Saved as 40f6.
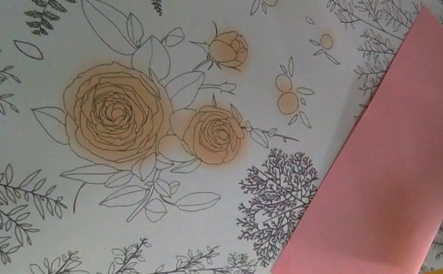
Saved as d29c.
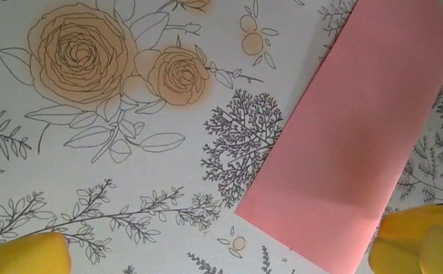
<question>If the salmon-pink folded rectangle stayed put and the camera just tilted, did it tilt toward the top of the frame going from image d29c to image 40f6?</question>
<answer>yes</answer>
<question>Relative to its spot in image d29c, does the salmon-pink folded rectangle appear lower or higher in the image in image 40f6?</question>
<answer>lower</answer>
